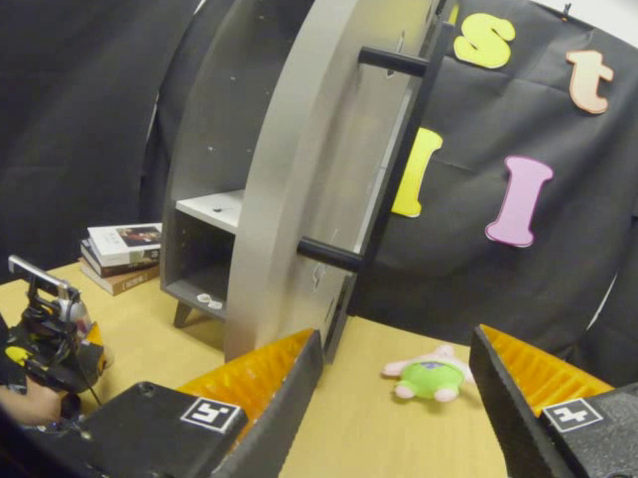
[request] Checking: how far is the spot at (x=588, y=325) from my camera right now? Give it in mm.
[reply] 803
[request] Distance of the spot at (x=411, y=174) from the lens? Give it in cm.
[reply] 89.9
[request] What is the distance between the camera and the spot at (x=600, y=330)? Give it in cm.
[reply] 72.8
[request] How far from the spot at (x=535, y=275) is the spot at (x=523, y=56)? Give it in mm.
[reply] 833
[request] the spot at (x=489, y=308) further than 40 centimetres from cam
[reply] yes
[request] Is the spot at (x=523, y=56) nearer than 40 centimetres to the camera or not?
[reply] no
